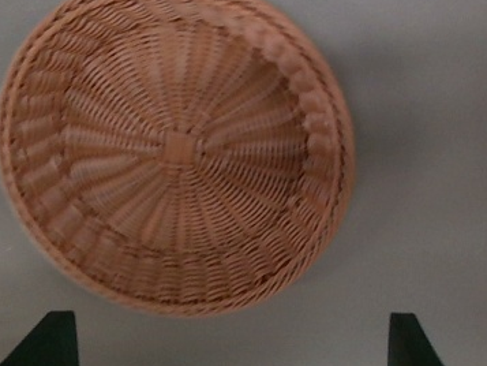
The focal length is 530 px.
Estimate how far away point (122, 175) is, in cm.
48.2
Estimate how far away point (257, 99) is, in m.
0.456
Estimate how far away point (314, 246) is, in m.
0.449
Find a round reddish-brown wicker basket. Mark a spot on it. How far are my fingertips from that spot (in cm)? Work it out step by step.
Where the fingertips would meet: pixel (237, 320), depth ≈ 16.3 cm
Round reddish-brown wicker basket: pixel (178, 144), depth ≈ 47.3 cm
Forward = object depth - fingertip depth = 47.3 - 16.3 = 31.0 cm
Right of the fingertips ≈ -7.6 cm
Down from the fingertips ≈ -5.8 cm
Straight-line distance = √(forward² + right² + down²) = √(31.0² + (-7.6)² + (-5.8)²) = 32.4 cm
